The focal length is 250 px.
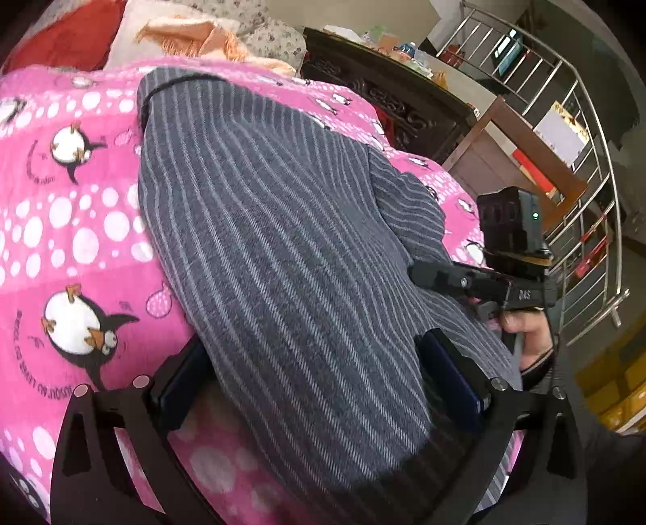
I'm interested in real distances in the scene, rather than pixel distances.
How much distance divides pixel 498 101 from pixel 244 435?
91.4 centimetres

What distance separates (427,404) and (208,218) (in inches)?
4.78

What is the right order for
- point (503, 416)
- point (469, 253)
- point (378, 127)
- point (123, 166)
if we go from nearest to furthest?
point (503, 416) → point (123, 166) → point (469, 253) → point (378, 127)

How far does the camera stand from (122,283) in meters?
0.096

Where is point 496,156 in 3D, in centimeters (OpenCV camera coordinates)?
(52.1, -31.6, 54.9)

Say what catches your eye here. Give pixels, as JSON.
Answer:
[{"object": "pink penguin blanket", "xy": [73, 226]}]

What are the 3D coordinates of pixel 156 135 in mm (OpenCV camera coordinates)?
(-98, -78, 112)

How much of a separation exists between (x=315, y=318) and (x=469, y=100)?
1895 millimetres

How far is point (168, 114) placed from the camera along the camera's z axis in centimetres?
11.2

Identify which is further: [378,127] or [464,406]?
[378,127]

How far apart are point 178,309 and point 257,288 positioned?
0.047 metres

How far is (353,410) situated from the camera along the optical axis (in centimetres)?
7.5

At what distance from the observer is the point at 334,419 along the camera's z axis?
0.074 meters

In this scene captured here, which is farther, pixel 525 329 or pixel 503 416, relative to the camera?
pixel 525 329

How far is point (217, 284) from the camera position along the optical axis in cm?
9.1

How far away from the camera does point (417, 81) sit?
0.679 m

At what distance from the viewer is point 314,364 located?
0.081 meters

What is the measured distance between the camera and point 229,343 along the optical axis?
0.281 ft
